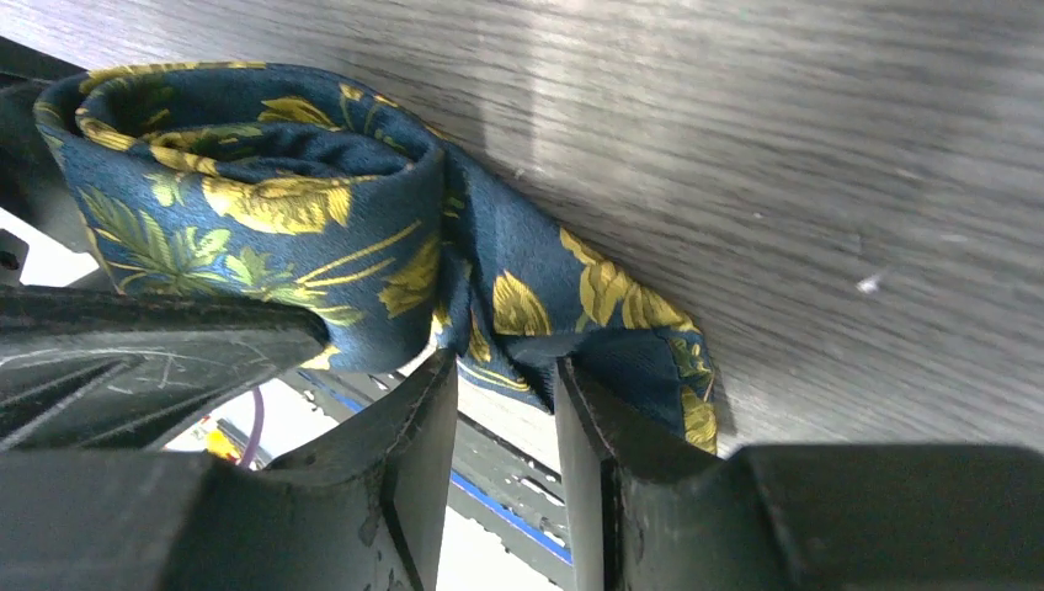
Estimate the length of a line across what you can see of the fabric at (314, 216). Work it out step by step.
True span ≈ 14.3 cm
Edge pixels: (36, 108), (712, 371)
Apparent span = √((712 − 36)² + (371 − 108)²) = 725 px
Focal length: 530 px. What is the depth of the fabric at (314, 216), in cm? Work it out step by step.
Depth = focal length × true span ÷ apparent span = 530 × 14.3 ÷ 725 = 10.5 cm
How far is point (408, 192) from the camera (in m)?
0.104
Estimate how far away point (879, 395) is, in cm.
9.6
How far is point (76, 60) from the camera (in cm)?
24.8
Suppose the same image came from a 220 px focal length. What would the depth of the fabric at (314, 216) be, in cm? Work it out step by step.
Depth = focal length × true span ÷ apparent span = 220 × 14.3 ÷ 725 = 4.3 cm
